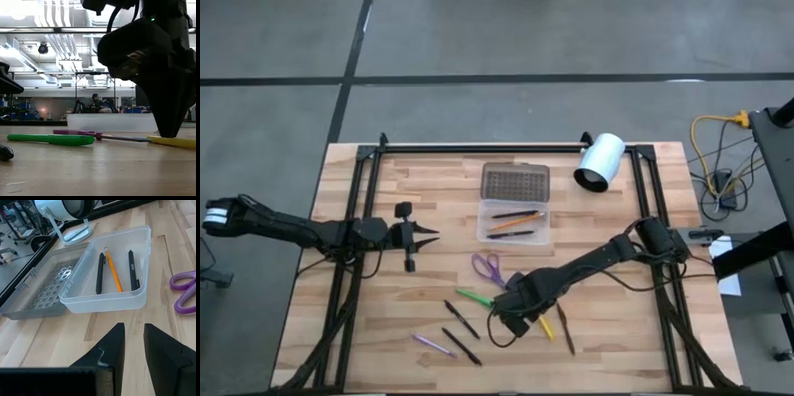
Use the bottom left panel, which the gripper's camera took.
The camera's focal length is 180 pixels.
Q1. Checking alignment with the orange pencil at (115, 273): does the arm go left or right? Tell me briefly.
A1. The orange pencil at (115, 273) is positioned to the gripper's left.

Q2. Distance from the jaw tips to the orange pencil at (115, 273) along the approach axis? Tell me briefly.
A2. To be level with the orange pencil at (115, 273), the gripper must still advance 22.4 cm.

